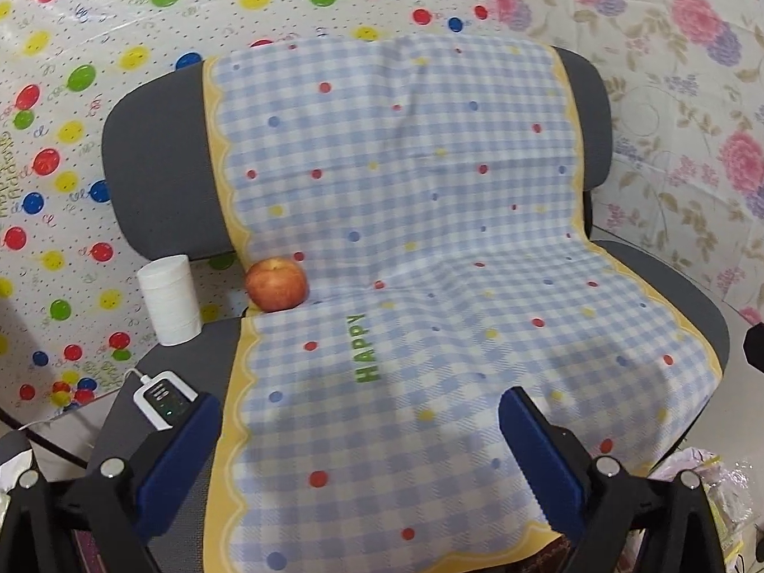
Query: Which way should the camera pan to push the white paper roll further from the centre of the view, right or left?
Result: Right.
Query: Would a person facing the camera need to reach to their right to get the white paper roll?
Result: Yes.
